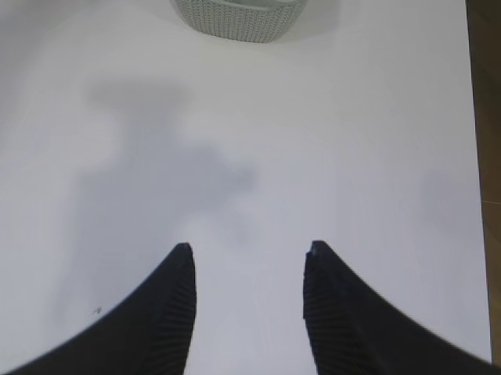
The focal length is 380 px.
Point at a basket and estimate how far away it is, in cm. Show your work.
Position in the image: (258, 21)
Edges: (187, 21), (294, 21)
Apparent size = 294 − 187 = 107 px
True size ≈ 11.8 cm
Distance from the camera = focal length × true size / apparent size = 380 × 11.8 / 107 = 41.9 cm
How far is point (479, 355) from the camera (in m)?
0.39
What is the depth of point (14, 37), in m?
0.42
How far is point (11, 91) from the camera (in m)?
0.40
